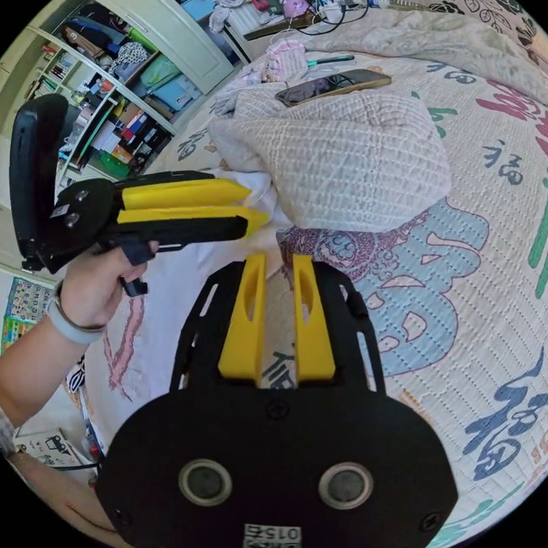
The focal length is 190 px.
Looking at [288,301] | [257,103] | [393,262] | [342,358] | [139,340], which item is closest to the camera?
[342,358]

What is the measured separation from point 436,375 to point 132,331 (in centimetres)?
38.8

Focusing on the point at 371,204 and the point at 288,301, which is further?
the point at 288,301

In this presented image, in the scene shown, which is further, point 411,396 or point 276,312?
point 276,312

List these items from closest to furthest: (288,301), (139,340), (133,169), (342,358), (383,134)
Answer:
(342,358)
(383,134)
(288,301)
(139,340)
(133,169)

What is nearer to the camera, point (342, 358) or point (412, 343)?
point (342, 358)

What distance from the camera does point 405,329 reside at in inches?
4.47

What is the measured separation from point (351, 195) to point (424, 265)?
2.98 inches

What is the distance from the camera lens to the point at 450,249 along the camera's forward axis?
10.7cm

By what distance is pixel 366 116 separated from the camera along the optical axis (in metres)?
0.107

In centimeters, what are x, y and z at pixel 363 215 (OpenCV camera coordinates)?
(6.0, -3.9, 11.7)

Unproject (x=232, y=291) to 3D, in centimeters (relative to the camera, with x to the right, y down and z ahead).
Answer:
(-1.9, 0.8, 8.8)

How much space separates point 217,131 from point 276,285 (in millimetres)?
184

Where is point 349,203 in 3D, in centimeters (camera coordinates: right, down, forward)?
(5.0, -4.6, 11.5)

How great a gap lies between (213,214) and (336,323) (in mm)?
98

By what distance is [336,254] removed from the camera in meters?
0.150

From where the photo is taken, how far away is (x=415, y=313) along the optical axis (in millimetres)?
113

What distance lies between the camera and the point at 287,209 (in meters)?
0.134

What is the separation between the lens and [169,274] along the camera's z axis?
0.249 meters

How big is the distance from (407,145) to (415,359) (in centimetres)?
14.5

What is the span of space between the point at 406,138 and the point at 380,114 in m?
0.030

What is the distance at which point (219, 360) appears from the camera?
2.52 inches

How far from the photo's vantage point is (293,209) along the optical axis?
131 millimetres
